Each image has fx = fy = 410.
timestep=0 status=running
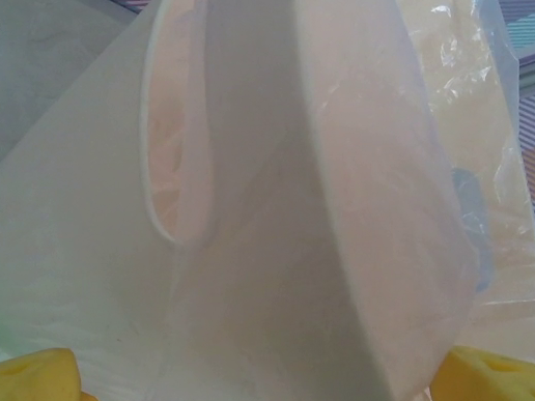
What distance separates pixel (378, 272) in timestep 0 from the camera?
6.9 centimeters
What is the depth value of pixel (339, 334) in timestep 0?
6.9 centimeters
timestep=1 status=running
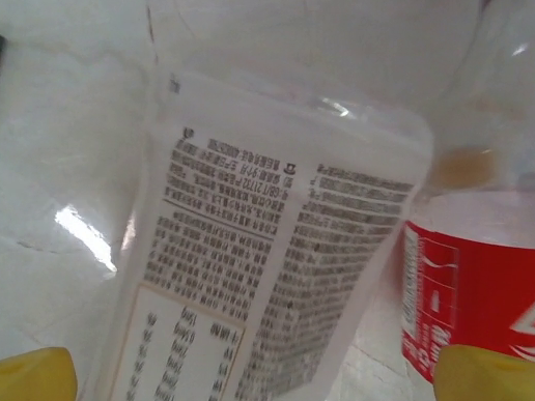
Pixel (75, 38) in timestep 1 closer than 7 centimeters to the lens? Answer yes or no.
no
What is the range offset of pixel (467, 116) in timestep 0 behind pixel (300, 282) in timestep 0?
19.2 centimeters
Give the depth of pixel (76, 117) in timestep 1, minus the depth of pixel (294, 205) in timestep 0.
6.0 centimeters
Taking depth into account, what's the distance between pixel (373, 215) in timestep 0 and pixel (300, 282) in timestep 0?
1.7 centimeters
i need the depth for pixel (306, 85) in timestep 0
6.7 centimeters
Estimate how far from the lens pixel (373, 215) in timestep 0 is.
7.0 centimeters
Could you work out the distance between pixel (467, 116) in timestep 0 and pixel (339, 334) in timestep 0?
23.8 centimeters
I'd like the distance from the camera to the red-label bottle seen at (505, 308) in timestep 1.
9.7 centimeters
